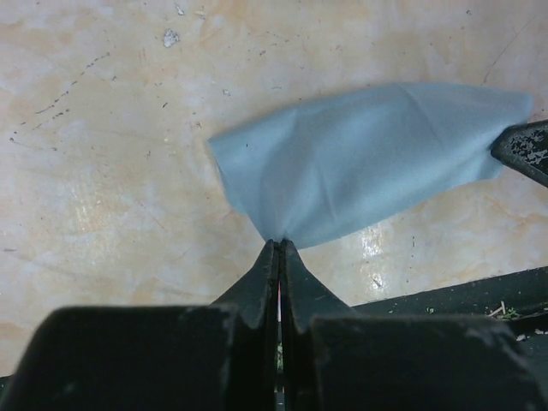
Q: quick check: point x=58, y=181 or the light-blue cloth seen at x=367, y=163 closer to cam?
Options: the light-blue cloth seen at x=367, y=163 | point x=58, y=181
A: the light-blue cloth seen at x=367, y=163
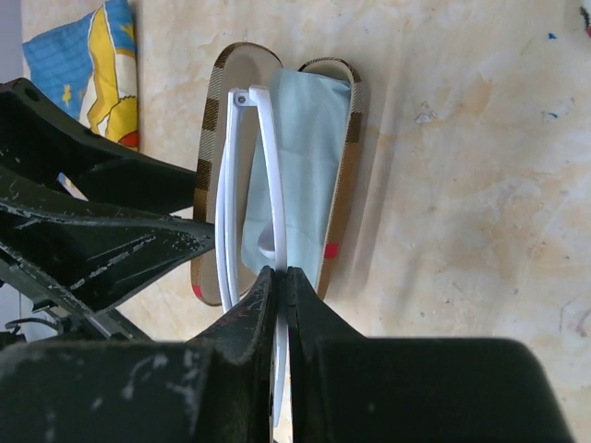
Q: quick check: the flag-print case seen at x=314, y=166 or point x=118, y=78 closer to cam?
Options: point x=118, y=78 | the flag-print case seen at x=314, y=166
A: the flag-print case seen at x=314, y=166
